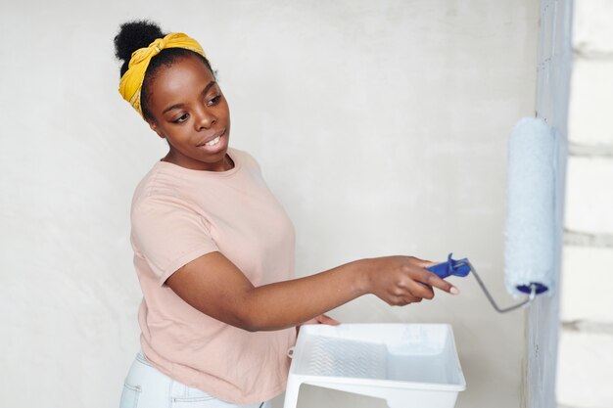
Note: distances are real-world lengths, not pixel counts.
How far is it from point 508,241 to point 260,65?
4.56ft

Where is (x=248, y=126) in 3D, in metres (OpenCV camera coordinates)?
(-0.17, -0.22, 2.13)

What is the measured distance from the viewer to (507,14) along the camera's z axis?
76.0 inches

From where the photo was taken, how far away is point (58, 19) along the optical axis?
7.32 feet

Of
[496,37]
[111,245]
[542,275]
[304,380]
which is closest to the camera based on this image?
[542,275]

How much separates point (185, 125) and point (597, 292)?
0.86m

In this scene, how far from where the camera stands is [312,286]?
1.15 m

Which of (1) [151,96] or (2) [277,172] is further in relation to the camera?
(2) [277,172]

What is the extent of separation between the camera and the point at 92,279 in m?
2.32

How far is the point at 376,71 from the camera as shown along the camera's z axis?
6.68ft

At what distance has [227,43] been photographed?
2121 millimetres

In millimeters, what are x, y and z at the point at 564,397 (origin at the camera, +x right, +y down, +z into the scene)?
(272, 204, 780)

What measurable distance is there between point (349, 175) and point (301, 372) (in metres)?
0.82

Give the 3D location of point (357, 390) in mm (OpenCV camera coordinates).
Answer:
(91, 332, 1312)

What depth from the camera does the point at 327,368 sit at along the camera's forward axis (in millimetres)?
1462

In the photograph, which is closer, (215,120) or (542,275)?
(542,275)

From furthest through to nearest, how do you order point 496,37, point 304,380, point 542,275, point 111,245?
point 111,245 → point 496,37 → point 304,380 → point 542,275

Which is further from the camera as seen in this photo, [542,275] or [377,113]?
[377,113]

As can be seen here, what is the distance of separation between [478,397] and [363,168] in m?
0.73

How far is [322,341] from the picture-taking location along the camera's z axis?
5.16 feet

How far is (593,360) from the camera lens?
762 millimetres

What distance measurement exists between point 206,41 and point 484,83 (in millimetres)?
795

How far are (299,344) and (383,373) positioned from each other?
7.1 inches
